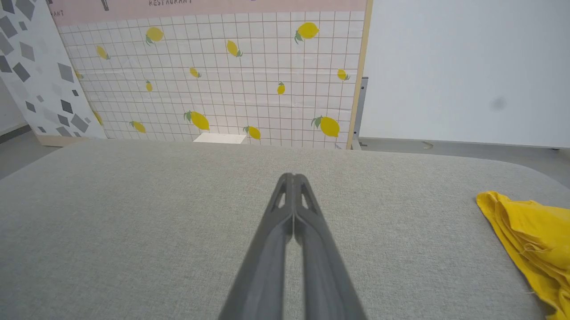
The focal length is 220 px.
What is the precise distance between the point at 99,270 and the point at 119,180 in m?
0.18

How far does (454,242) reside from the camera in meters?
0.24

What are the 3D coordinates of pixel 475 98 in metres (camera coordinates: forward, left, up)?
(0.944, -0.837, 0.270)

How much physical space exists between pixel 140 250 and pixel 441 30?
1152 millimetres

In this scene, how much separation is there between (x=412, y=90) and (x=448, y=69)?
154 mm

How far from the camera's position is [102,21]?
0.84m

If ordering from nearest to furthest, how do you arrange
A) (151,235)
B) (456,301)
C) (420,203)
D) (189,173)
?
(456,301) < (151,235) < (420,203) < (189,173)

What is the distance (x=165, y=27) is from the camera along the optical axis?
826mm

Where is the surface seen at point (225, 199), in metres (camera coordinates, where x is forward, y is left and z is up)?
(0.309, 0.084, -0.057)

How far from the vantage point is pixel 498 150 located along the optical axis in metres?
1.05

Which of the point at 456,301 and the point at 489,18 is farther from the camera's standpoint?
the point at 489,18

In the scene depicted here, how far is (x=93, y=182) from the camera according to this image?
35.7 cm

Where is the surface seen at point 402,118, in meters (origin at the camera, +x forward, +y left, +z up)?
(1.043, -0.559, 0.192)

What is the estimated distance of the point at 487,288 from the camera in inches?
7.85

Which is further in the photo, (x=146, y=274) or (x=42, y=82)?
(x=42, y=82)

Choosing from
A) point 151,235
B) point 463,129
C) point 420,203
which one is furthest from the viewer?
point 463,129

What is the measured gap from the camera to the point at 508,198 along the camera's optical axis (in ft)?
1.02

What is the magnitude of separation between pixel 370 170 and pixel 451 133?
0.95m

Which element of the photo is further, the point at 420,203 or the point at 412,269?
the point at 420,203

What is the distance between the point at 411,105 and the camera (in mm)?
1004

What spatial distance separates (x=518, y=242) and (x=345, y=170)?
0.731ft

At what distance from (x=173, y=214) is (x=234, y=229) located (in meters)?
0.09

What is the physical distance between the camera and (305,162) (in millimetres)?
396
